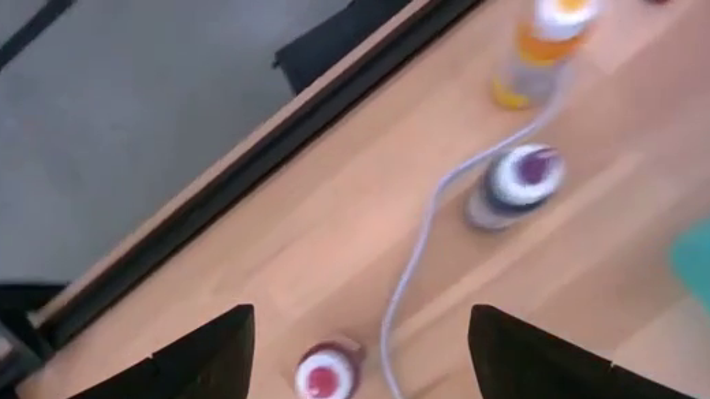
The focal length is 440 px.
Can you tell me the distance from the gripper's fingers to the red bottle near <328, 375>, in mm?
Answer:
about 134 mm
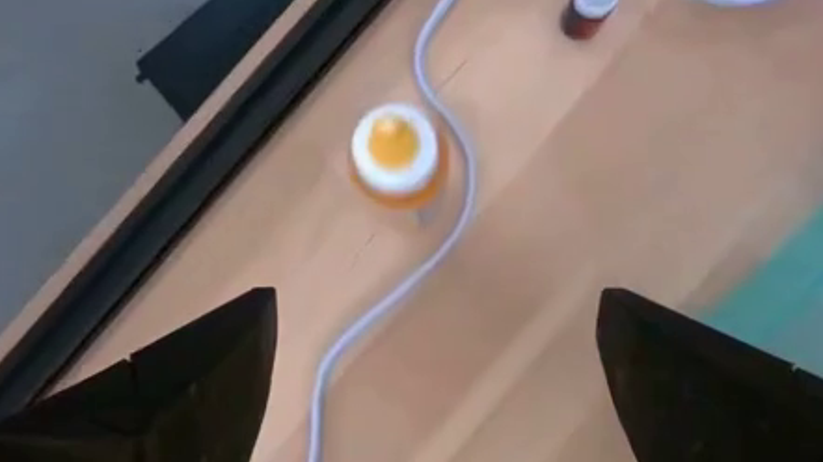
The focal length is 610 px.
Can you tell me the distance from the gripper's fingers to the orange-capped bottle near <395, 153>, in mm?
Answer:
about 80 mm
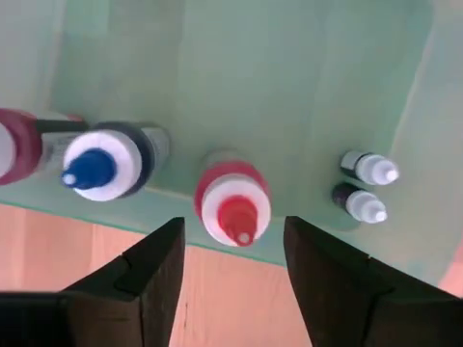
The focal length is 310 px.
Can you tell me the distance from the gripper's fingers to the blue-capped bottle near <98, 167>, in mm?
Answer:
about 53 mm
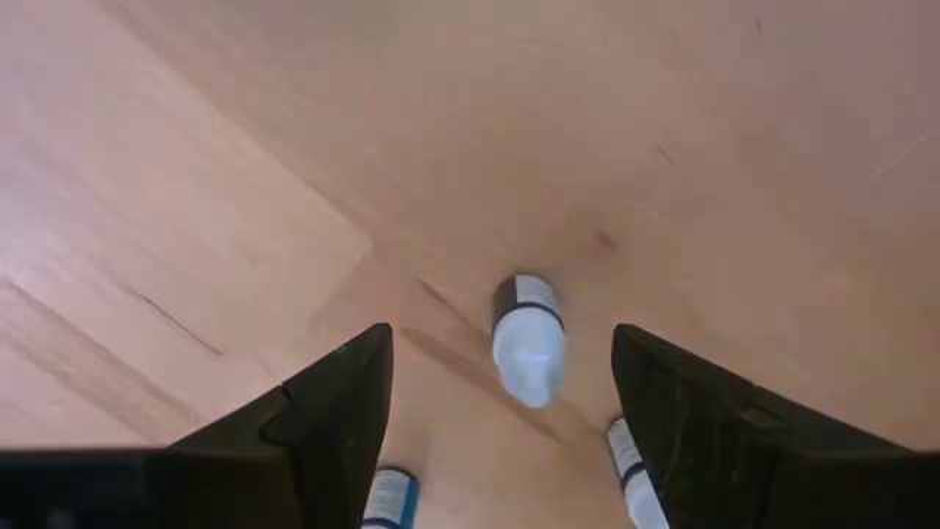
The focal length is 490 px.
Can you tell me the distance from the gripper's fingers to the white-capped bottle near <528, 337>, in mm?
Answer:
about 9 mm
